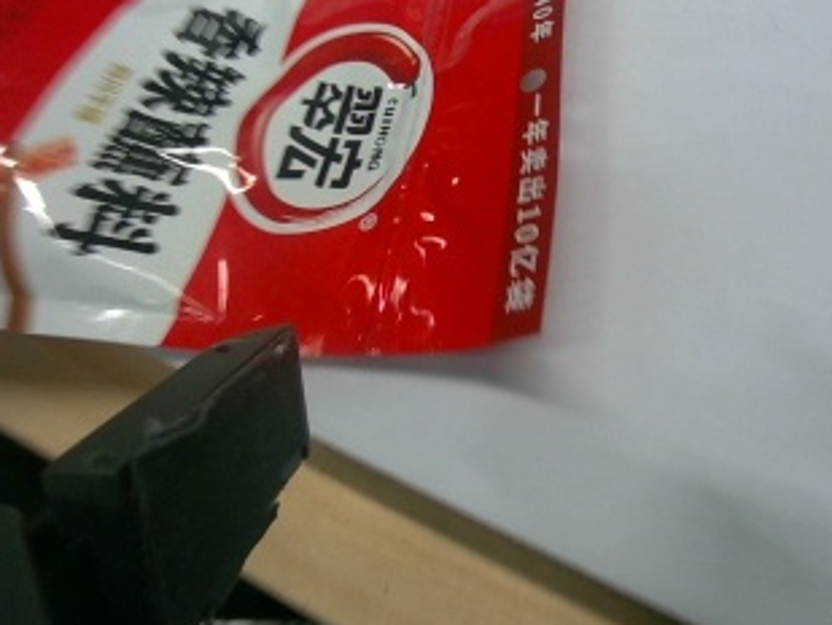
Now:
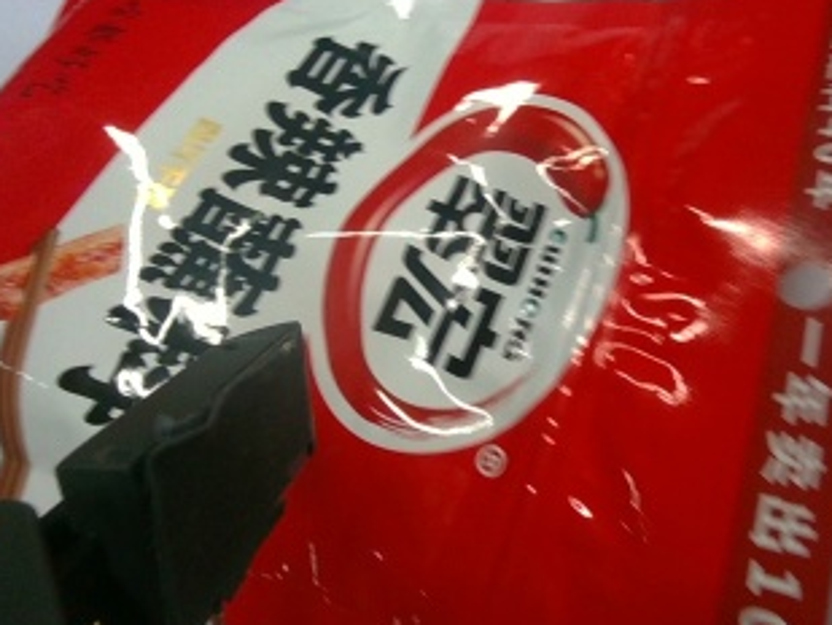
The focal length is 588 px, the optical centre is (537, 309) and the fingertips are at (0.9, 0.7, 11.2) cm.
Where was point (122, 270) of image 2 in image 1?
[77, 164]
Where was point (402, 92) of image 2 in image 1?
[267, 40]
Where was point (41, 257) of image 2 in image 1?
[10, 160]
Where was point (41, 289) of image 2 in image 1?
[16, 180]
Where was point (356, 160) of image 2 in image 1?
[241, 85]
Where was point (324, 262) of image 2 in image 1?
[231, 145]
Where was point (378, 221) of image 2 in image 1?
[266, 116]
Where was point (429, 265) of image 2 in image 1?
[308, 135]
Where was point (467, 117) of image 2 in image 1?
[318, 47]
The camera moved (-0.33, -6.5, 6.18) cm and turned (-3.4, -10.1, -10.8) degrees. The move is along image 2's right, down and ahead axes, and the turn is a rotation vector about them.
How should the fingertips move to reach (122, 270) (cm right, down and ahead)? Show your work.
Match in image 1: (77, 164)
Lens distortion: small
Without the rotation = (77, 164) rotated by (3.4, 10.1, 10.8) degrees = (252, 76)
Parallax in y = 76 − 270 = -194 px
Pixels from centre = 76 − 309 = -233 px
Depth = (focal length × move down − pixels from centre × move ahead) / parallax = (588 × (-6.5) − (-233) × 6.18) / (-194) = (-3822 − (-1439.94)) / (-194) = -2382.06 / (-194) = 12.3 cm
Right of the camera = (x − centre x) × depth / focal length = (122 − 537) × 12.3 / 588 = -8.7 cm
Down from the camera = (y − centre y) × depth / focal length = (270 − 309) × 12.3 / 588 = -0.8 cm
Offset = (right, down, depth) − fingertips = (-8.7, -0.8, 12.3) − (0.9, 0.7, 11.2) = (-9.6, -1.5, 1.1) cm
If I closed now, would that point be between the fingertips? no
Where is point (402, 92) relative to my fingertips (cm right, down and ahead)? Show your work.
Match in image 1: (267, 40)
Lens distortion: small
Without the rotation = (267, 40) rotated by (3.4, 10.1, 10.8) degrees = (433, -23)
Parallax in y = -23 − 92 = -115 px
Pixels from centre = -23 − 309 = -332 px
Depth = (focal length × move down − pixels from centre × move ahead) / parallax = (588 × (-6.5) − (-332) × 6.18) / (-115) = (-3822 − (-2051.76)) / (-115) = -1770.24 / (-115) = 15.4 cm
Right of the camera = (x − centre x) × depth / focal length = (402 − 537) × 15.4 / 588 = -3.5 cm
Down from the camera = (y − centre y) × depth / focal length = (92 − 309) × 15.4 / 588 = -5.7 cm
Offset = (right, down, depth) − fingertips = (-3.5, -5.7, 15.4) − (0.9, 0.7, 11.2) = (-4.4, -6.4, 4.2) cm
If I closed now, would that point be between the fingertips? no
